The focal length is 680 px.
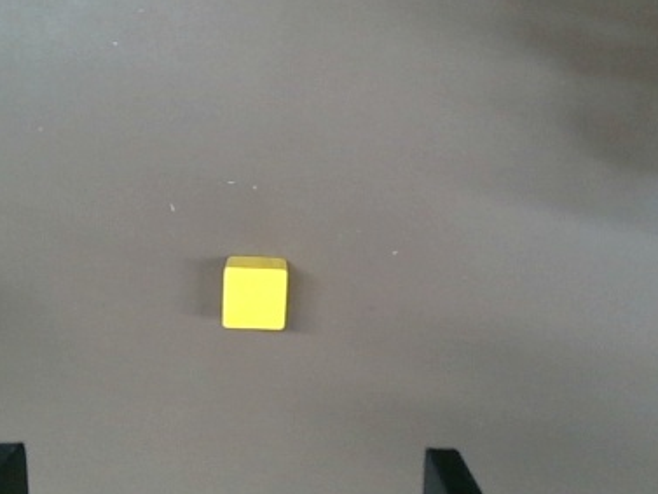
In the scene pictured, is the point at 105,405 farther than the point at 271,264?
Yes

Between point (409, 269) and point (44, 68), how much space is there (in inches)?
13.74

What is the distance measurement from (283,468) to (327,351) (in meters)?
0.116

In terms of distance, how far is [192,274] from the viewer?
57.6 cm

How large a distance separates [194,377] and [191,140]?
0.208m

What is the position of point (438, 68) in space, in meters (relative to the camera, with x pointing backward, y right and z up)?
(-0.554, 0.089, 0.146)

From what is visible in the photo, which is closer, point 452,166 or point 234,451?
point 452,166

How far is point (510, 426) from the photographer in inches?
24.24

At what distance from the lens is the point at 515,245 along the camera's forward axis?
585 mm

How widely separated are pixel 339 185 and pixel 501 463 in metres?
0.289

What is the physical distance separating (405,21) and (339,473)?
0.396 meters

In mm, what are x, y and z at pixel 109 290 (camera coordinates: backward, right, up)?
(-575, -191, -38)

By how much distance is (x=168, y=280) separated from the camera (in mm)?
576

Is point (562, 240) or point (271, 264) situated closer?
point (271, 264)

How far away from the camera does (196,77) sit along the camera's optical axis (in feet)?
1.789

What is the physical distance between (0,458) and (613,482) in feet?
2.006

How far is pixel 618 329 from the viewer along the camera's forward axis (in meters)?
0.604

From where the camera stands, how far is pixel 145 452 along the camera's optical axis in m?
0.604

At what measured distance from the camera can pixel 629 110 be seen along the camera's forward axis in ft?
1.867

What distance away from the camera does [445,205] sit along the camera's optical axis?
0.576 meters

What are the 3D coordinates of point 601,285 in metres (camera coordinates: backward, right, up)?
(-0.596, 0.231, -0.032)
